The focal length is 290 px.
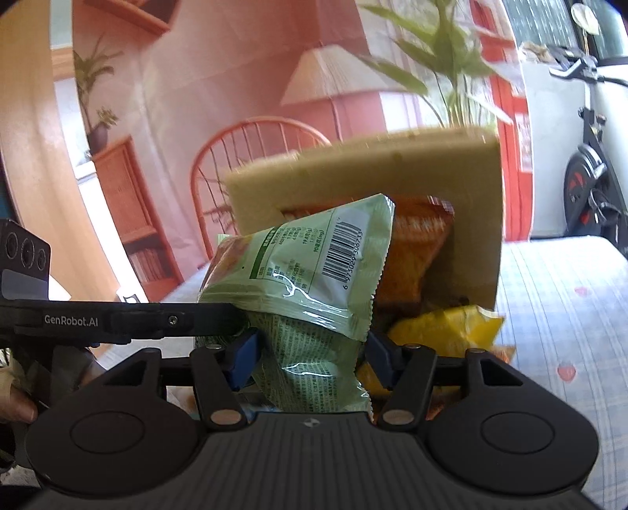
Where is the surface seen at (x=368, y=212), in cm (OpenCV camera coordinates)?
(2.9, -2.4, 14.5)

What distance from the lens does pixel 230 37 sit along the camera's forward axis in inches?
20.30

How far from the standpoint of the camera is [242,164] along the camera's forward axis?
2.169 ft

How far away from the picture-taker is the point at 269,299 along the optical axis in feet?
0.436

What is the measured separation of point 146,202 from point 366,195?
707mm

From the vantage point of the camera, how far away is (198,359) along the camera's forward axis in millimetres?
82

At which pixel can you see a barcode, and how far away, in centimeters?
(342, 252), 14.0 centimeters

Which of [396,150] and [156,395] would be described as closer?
[156,395]

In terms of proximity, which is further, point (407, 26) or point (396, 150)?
point (407, 26)

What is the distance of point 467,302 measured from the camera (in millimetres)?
261

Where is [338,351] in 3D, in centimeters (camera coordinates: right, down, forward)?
(1.3, 4.1, 12.8)

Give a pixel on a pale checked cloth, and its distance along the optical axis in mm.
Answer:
(557,314), 265 mm

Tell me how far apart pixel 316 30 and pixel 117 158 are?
0.627 m

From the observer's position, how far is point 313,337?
0.127m

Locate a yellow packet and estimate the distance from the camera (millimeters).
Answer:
(448, 329), 189 millimeters

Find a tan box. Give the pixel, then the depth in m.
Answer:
[471, 188], 0.212 m

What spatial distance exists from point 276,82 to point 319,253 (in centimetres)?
58.2

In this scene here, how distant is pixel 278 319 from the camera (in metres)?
0.129

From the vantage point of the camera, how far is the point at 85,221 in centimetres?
94.8

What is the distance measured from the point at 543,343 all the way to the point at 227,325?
0.321m

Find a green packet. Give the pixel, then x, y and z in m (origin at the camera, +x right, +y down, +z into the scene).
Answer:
[309, 360], at (0.000, 0.045, 0.125)

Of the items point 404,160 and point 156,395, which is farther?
point 404,160
